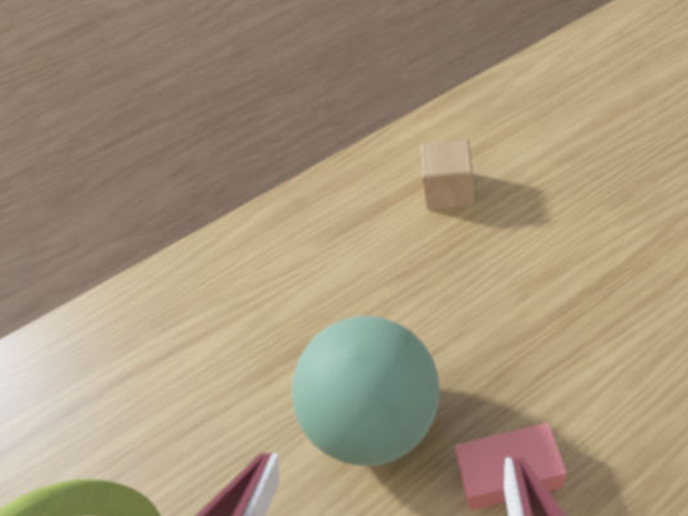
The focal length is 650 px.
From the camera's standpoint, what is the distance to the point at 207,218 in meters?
0.839

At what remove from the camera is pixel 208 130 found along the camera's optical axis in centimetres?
76.1

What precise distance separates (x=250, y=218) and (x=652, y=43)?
0.883 feet

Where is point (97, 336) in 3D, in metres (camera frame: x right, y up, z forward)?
(-0.118, -0.038, 0.330)

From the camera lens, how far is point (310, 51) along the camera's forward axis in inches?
30.15

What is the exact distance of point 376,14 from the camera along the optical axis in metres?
0.781

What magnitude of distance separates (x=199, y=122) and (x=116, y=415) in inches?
19.82

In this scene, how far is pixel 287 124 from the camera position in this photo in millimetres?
813

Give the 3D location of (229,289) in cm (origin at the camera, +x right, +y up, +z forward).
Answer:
(-5.6, -1.6, 33.3)

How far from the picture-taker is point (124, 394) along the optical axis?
306mm

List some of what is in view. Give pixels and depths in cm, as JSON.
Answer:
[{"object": "block", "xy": [491, 463], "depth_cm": 23.6}, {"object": "ball", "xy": [366, 390], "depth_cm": 22.3}]

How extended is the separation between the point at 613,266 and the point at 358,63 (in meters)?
0.580

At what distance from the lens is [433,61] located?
87.5 centimetres

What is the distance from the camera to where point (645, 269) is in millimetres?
292
